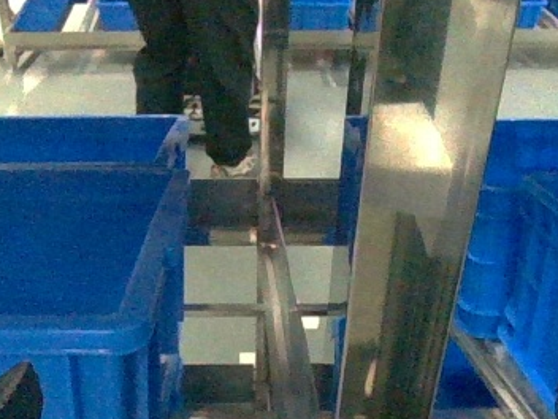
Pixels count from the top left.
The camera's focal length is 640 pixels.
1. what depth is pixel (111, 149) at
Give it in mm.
roughly 930mm
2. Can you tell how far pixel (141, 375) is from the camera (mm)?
roughly 383mm
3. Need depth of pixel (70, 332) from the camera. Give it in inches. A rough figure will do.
roughly 12in
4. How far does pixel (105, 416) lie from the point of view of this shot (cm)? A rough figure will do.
roughly 35cm
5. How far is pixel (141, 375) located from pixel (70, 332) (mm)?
roughly 81mm
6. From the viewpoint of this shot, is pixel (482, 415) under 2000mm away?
yes
